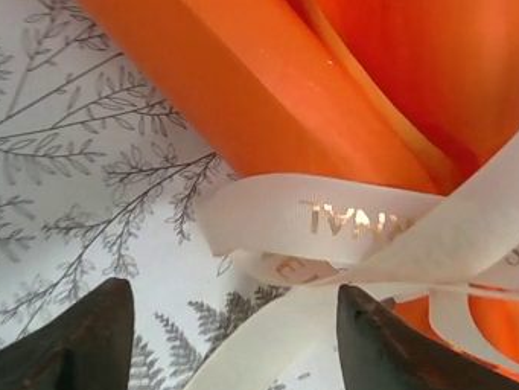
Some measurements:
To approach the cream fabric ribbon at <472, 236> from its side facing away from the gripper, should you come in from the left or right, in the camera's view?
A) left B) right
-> B
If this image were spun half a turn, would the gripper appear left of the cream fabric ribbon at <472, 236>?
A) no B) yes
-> A
